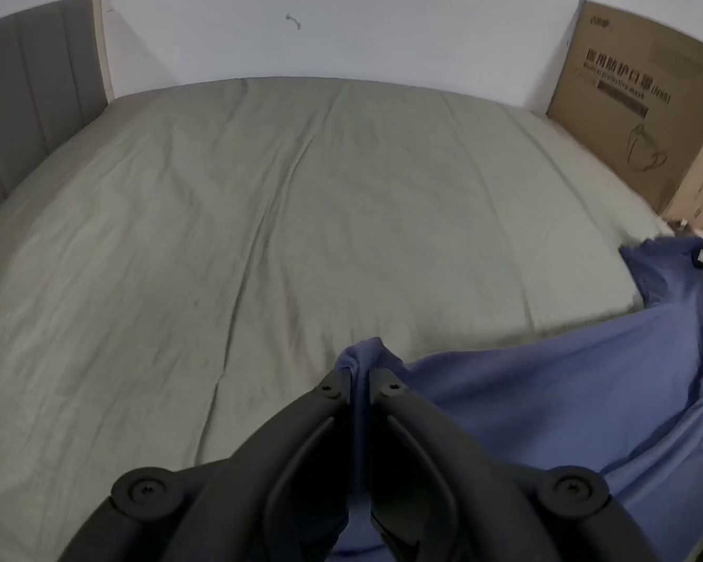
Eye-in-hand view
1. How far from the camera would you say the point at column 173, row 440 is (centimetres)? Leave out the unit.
15.7
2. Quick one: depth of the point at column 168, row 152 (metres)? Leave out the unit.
0.377
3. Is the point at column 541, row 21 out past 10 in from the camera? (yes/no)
Yes.
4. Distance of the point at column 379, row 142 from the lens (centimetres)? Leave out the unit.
44.2
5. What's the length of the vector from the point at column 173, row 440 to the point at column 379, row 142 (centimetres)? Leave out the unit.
46.4
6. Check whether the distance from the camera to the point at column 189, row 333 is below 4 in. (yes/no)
No.
